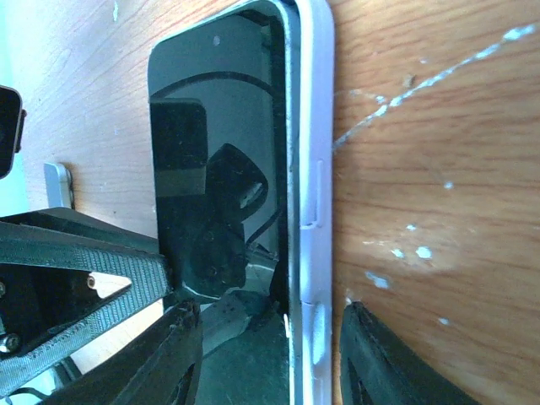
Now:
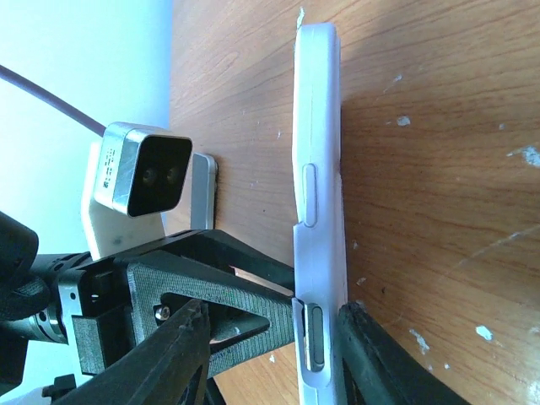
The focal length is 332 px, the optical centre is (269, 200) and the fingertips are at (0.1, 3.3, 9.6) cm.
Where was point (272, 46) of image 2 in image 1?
[97, 42]
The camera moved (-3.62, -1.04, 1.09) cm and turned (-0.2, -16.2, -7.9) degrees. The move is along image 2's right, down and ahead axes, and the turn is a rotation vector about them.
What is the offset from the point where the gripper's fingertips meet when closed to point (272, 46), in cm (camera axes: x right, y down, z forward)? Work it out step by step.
In image 1: (97, 42)
Lens distortion: small
Corrected for the turn = (97, 42) rotated by (0.2, 16.2, 7.9) degrees = (223, 40)
Shift in x = 223 − 272 = -49 px
Pixels from centre = 223 − 269 = -46 px
Depth = (focal length × move right − pixels from centre × move ahead) / shift = (332 × (-3.62) − (-46) × 1.09) / (-49) = (-1201.84 − (-50.14)) / (-49) = -1151.7 / (-49) = 23.5 cm
Right of the camera = (x − centre x) × depth / focal length = (272 − 269) × 23.5 / 332 = 0.2 cm
Down from the camera = (y − centre y) × depth / focal length = (46 − 200) × 23.5 / 332 = -10.9 cm
Offset = (right, down, depth) − fingertips = (0.2, -10.9, 23.5) − (0.1, 3.3, 9.6) = (0.1, -14.2, 13.9) cm
Would closing now pinch that exact spot? no
